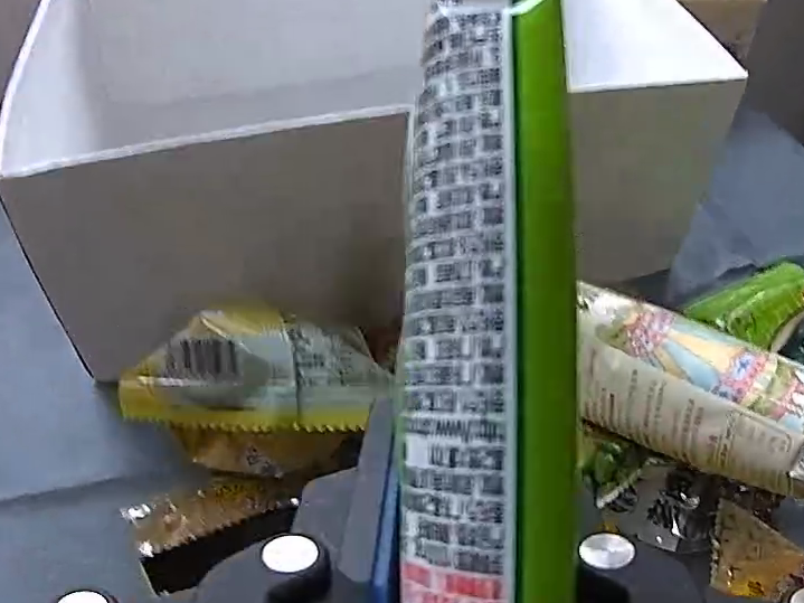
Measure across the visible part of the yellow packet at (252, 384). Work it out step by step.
True size ≈ 4.0 cm
Opposite edges: (250, 433), (257, 309)
Apparent size = √((257 − 250)² + (433 − 309)²) = 124 px
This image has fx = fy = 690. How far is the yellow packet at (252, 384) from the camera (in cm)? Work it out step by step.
Distance from the camera = focal length × true size ÷ apparent size = 690 × 4.0 ÷ 124 = 22.3 cm
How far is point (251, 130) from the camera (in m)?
0.208
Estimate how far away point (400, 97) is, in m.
0.422
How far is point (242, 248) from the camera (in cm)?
24.1
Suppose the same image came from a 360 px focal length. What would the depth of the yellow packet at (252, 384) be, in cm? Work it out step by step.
Distance from the camera = focal length × true size ÷ apparent size = 360 × 4.0 ÷ 124 = 11.6 cm
